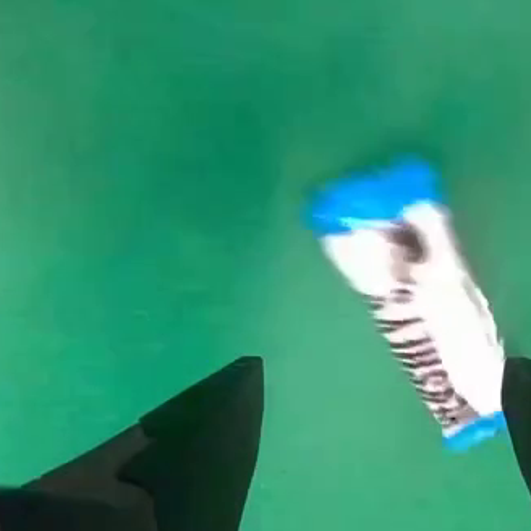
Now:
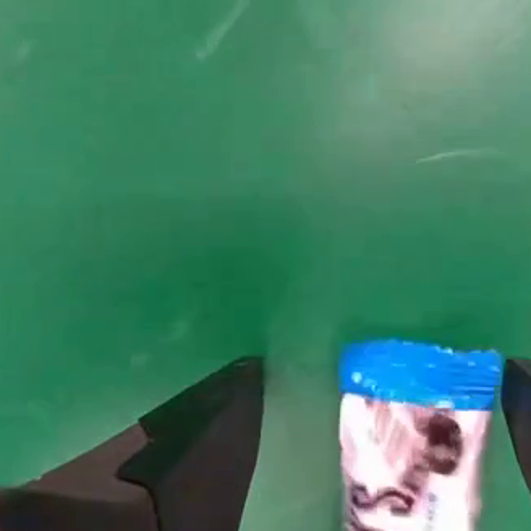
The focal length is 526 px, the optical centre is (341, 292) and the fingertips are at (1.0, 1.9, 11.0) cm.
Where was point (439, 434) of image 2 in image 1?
[407, 238]
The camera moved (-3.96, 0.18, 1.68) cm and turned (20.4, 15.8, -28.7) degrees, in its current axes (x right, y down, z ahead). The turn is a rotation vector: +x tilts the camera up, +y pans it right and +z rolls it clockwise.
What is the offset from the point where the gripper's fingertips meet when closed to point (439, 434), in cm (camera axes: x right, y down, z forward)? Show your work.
Same point in image 1: (407, 238)
Lens distortion: small
Without the rotation = (407, 238) rotated by (-20.4, -15.8, 28.7) degrees = (236, 425)
Parallax in x = 236 − 439 = -203 px
Pixels from centre = 236 − 341 = -105 px
Depth = (focal length × move right − pixels from centre × move ahead) / parallax = (526 × (-3.96) − (-105) × 1.68) / (-203) = (-2082.96 − (-176.4)) / (-203) = -1906.56 / (-203) = 9.4 cm
Right of the camera = (x − centre x) × depth / focal length = (439 − 341) × 9.4 / 526 = 1.8 cm
Down from the camera = (y − centre y) × depth / focal length = (434 − 292) × 9.4 / 526 = 2.5 cm
Offset = (right, down, depth) − fingertips = (1.8, 2.5, 9.4) − (1.0, 1.9, 11.0) = (0.8, 0.6, -1.6) cm
Between the fingers? yes
